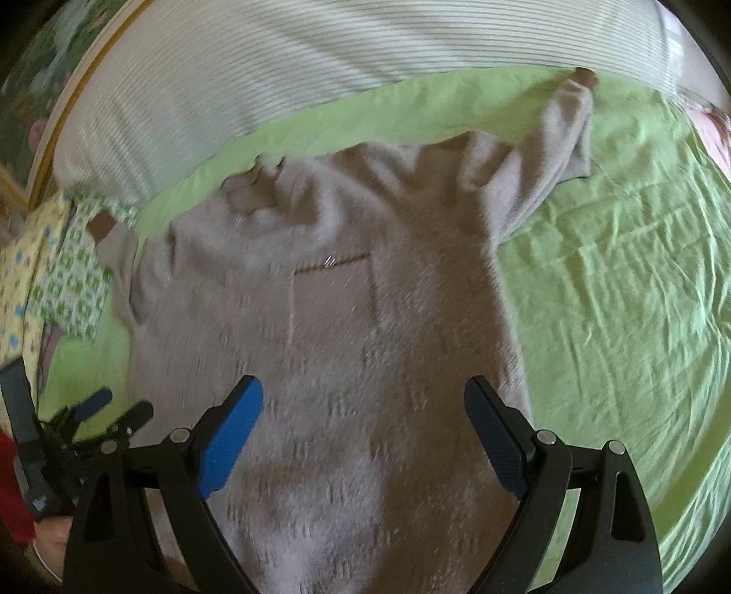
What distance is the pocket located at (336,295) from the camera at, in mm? That's 259 mm.
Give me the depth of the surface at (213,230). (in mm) Depth: 349 mm.
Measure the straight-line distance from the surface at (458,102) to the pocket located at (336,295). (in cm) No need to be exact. Roughly 31 cm in a straight line.
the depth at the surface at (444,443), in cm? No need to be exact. Estimated at 17 cm.
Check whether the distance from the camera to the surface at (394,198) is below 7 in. No.
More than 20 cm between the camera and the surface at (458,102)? Yes.
